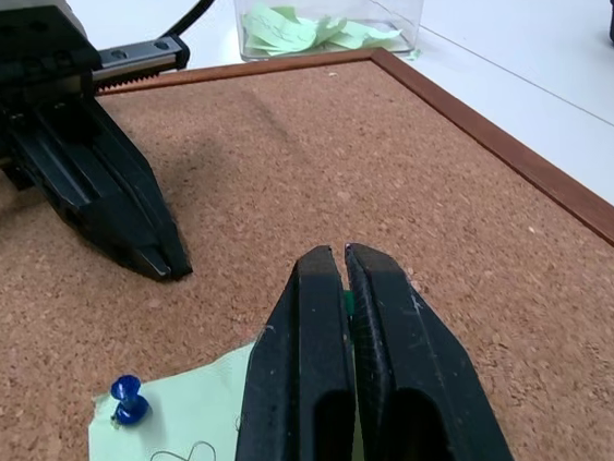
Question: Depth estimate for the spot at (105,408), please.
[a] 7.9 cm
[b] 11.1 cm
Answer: [b] 11.1 cm

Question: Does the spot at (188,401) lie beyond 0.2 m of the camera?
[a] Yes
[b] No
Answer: [b] No

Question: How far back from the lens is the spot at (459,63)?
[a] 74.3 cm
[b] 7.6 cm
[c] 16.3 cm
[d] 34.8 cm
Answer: [d] 34.8 cm

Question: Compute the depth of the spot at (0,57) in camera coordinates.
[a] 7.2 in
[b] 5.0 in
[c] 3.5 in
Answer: [b] 5.0 in

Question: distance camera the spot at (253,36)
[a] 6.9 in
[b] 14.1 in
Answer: [b] 14.1 in

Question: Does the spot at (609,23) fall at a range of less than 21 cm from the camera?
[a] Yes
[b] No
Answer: [b] No

